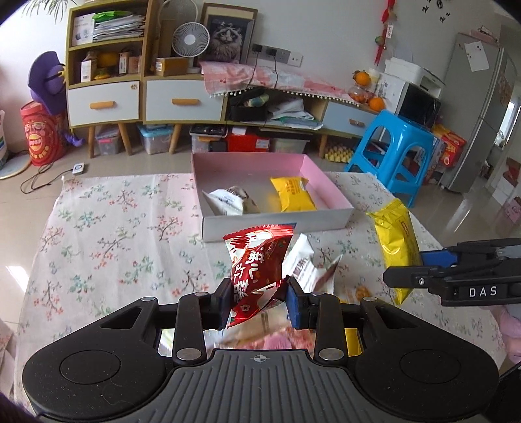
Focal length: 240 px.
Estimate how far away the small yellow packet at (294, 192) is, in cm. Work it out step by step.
True size ≈ 4.9 cm
Endpoints: (278, 198), (305, 189)
Size in pixels = √((305 − 278)² + (198 − 189)²) = 28 px
Depth = focal length × true size ÷ size in pixels = 240 × 4.9 ÷ 28 = 42.0 cm
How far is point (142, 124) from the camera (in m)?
1.050
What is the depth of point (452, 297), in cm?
11.8
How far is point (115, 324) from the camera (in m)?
0.071
